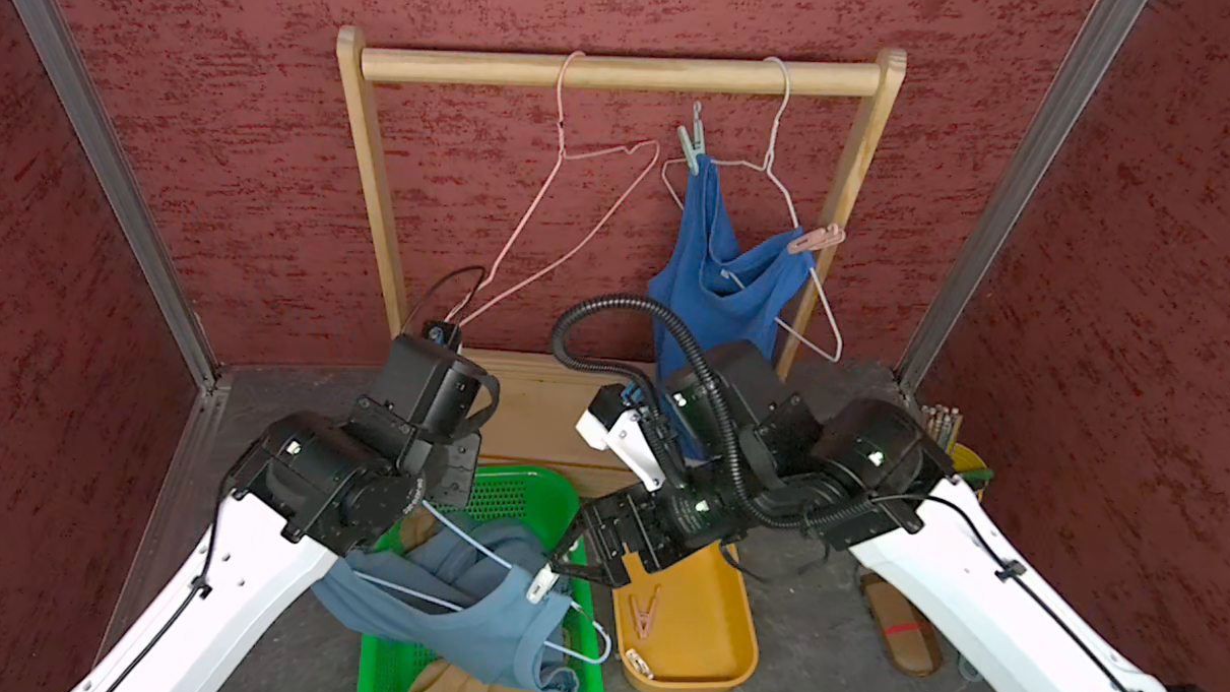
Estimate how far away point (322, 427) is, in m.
0.461
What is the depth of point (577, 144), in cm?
94.6
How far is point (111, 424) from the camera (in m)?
0.991
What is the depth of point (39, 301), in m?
0.838
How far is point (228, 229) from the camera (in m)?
1.061
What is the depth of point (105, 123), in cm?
92.9
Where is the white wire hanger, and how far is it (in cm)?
(836, 357), 74.4 cm
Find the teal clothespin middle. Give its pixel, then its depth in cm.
(695, 151), 86.6 cm
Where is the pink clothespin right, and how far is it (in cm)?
(820, 238), 72.7 cm
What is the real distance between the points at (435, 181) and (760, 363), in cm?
65.0
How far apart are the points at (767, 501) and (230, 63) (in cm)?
81.7
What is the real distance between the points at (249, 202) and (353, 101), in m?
0.355
